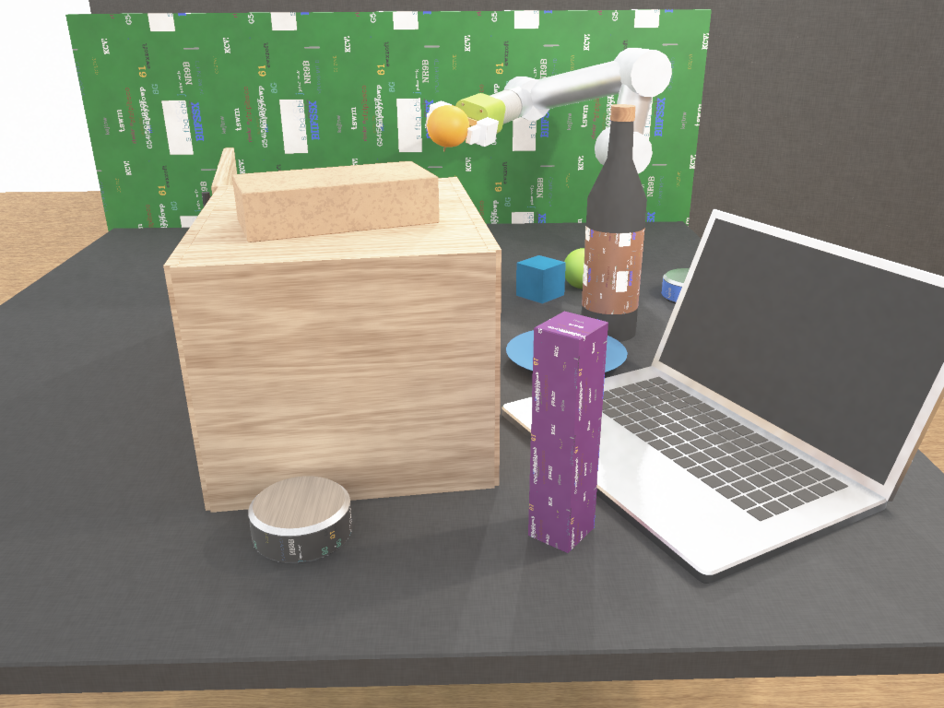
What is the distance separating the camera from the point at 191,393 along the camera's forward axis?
2.196 ft

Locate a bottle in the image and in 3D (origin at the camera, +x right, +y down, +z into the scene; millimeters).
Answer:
(615,233), at (182, -152, 1006)

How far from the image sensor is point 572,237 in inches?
60.46

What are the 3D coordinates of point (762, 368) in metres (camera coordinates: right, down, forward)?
(0.307, 0.015, 0.838)

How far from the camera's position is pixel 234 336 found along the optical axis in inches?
25.78

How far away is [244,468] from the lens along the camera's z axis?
70.6cm

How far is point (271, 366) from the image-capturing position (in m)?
0.670

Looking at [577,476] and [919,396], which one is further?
[919,396]

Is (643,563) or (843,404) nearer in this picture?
(643,563)

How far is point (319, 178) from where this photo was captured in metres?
0.721

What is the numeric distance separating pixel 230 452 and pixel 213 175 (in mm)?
1032

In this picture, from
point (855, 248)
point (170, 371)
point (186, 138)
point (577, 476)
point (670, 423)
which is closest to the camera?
point (577, 476)

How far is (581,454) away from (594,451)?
0.074ft

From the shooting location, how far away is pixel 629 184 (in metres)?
0.992

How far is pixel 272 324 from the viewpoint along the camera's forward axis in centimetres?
65.5

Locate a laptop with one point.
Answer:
[771, 398]

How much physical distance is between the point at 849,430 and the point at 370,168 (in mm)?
519

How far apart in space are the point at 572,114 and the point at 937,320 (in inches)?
38.56

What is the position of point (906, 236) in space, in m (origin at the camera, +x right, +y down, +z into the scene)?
(1.888, -0.511, 3.450)
